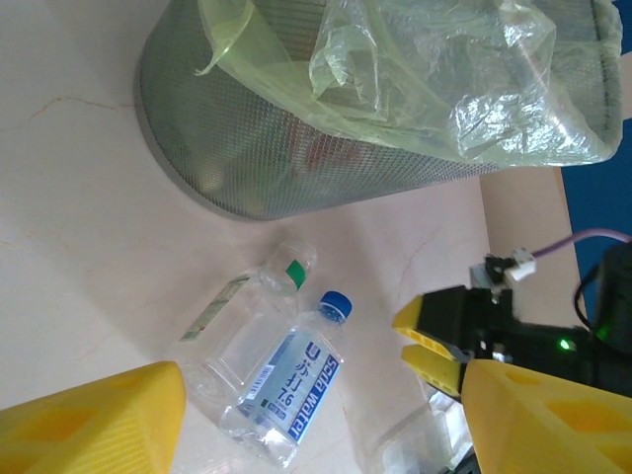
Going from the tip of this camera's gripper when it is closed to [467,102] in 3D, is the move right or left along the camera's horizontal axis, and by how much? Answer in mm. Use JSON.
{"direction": "right", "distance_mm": 51}

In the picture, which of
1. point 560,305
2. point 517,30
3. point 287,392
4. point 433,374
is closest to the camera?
point 517,30

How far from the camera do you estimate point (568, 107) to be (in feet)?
0.47

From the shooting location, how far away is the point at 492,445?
3.15 inches

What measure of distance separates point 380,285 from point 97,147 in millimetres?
348

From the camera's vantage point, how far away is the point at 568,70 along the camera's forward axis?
28.1 centimetres

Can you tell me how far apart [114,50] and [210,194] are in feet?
0.46

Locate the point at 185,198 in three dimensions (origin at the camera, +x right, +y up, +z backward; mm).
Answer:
(-114, 32, -336)

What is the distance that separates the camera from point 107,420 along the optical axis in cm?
6.5

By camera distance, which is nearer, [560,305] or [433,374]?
[433,374]

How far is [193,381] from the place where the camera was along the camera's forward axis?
290 millimetres

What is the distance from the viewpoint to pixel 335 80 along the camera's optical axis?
165 millimetres

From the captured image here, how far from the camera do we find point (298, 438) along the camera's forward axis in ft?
1.01

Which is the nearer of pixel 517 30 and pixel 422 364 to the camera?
pixel 517 30

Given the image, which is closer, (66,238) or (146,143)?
(66,238)

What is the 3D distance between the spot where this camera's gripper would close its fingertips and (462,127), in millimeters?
104

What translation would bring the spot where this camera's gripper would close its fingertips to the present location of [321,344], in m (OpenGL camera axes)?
(0.003, -0.060, -0.249)

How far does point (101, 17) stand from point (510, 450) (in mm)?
389

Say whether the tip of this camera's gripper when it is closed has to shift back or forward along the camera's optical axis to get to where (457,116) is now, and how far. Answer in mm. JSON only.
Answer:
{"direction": "forward", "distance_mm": 45}

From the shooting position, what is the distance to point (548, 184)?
2.376 ft

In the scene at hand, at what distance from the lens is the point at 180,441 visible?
0.30 meters

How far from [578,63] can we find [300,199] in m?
0.23

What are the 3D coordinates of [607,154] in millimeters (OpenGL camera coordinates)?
(143, 40, -188)

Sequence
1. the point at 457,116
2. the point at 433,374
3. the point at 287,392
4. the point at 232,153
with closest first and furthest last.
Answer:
1. the point at 457,116
2. the point at 232,153
3. the point at 287,392
4. the point at 433,374

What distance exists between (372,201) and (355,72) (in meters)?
0.37

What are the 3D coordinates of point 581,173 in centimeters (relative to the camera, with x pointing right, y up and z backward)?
(47.2, 11.3, -68.7)

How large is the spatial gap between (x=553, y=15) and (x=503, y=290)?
21.6 cm
